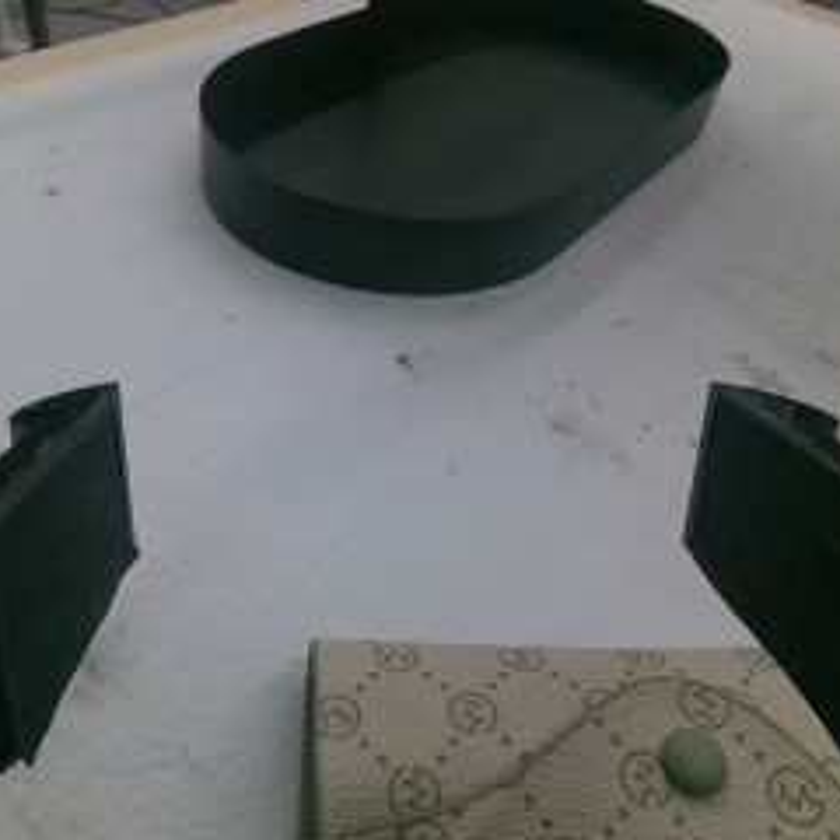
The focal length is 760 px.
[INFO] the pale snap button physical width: 10mm
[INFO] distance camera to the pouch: 126mm
